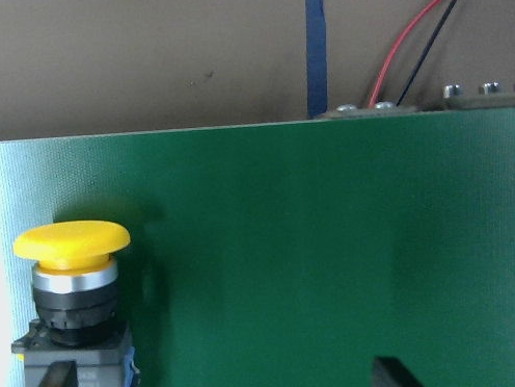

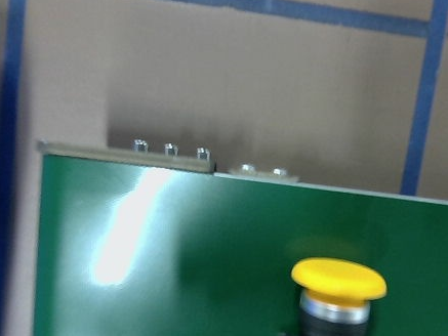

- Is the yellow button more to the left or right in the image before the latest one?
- left
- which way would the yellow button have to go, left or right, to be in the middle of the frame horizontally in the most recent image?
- left
